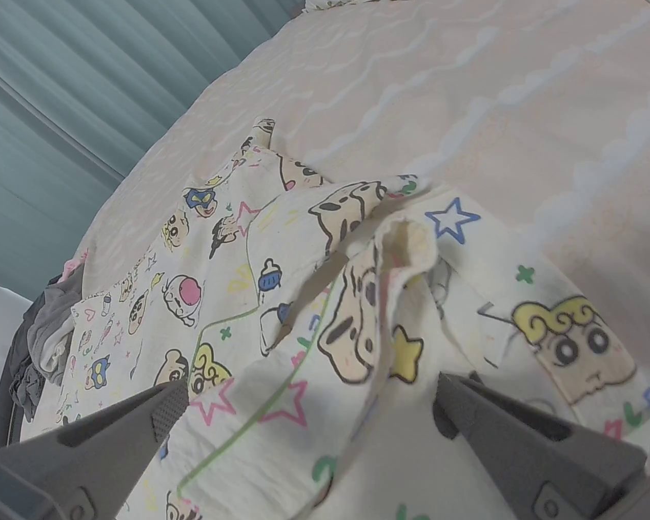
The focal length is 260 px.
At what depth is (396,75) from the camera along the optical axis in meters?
0.208

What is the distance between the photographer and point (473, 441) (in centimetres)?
6.8

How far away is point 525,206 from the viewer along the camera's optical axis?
10.6cm

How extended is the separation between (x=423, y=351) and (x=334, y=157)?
0.519 ft

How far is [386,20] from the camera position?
0.300 meters

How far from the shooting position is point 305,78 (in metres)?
0.331

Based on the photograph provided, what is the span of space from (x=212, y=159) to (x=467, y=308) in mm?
387

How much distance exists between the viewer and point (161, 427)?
68mm

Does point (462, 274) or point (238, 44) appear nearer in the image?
point (462, 274)

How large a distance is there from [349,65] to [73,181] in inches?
70.52

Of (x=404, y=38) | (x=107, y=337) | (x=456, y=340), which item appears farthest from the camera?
(x=107, y=337)

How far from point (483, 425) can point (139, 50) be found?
5.454ft

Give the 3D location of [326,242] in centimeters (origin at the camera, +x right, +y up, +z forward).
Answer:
(0.1, 0.8, 12.3)

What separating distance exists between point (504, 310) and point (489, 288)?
0.42 inches

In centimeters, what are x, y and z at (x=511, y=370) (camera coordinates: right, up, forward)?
(6.4, -3.7, 7.7)

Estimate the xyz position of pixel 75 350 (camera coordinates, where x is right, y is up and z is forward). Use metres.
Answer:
(-0.417, -0.158, 0.323)

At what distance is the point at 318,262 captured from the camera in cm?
12.2

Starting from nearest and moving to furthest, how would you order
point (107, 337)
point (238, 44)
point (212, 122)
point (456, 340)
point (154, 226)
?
point (456, 340) < point (107, 337) < point (154, 226) < point (212, 122) < point (238, 44)

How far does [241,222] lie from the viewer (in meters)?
0.170

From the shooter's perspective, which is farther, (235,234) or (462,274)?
(235,234)

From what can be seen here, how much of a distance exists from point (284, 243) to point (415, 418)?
10.0cm

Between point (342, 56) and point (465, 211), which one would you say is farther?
point (342, 56)

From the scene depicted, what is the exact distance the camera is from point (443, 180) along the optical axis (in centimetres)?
13.8
